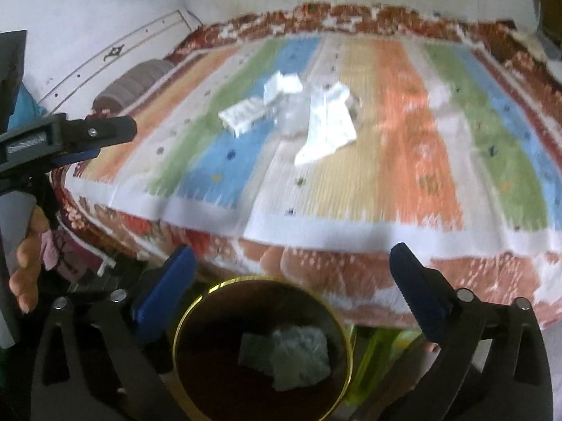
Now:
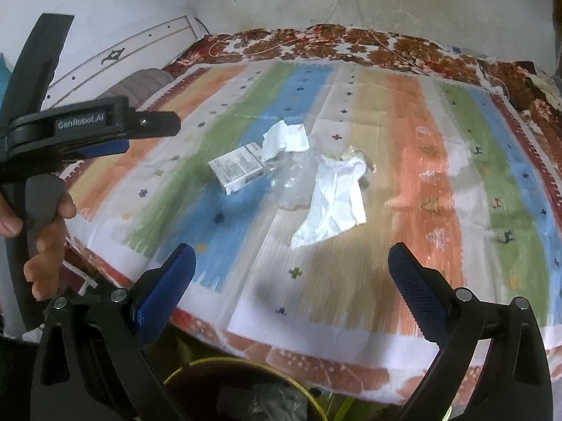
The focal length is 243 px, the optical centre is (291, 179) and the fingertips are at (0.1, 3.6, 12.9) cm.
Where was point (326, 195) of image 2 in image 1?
[320, 121]
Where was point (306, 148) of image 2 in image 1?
[300, 89]
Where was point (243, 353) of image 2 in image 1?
[258, 264]
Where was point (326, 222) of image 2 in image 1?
[323, 141]
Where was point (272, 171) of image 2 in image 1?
[273, 113]
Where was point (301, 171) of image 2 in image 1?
[297, 105]
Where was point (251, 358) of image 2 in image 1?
[266, 270]
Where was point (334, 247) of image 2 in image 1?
[332, 159]
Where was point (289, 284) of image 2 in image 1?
[296, 191]
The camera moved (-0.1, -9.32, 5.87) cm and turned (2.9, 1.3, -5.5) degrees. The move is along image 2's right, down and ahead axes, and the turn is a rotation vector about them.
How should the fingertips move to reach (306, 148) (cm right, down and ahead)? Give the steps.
In image 1: (300, 89)
Lens distortion: too large to triangulate
Depth ≈ 37.1 cm
Right of the camera = (x - centre x) × depth / focal length = (306 - 291) × 37.1 / 243 = 2.3 cm
Down from the camera = (y - centre y) × depth / focal length = (148 - 179) × 37.1 / 243 = -4.7 cm
Offset = (right, down, depth) - fingertips = (2.3, -4.7, 37.1) - (0.1, 3.6, 12.9) = (2.2, -8.3, 24.2) cm
If I closed now, would that point be between the fingertips? no
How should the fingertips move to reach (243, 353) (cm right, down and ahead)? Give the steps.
In image 1: (258, 264)
Lens distortion: too large to triangulate
Depth ≈ 24.1 cm
Right of the camera ≈ -6.1 cm
Down from the camera ≈ 21.8 cm
Offset = (right, down, depth) - fingertips = (-6.1, 21.8, 24.1) - (0.1, 3.6, 12.9) = (-6.2, 18.2, 11.2) cm
If I closed now, would that point be between the fingertips? no
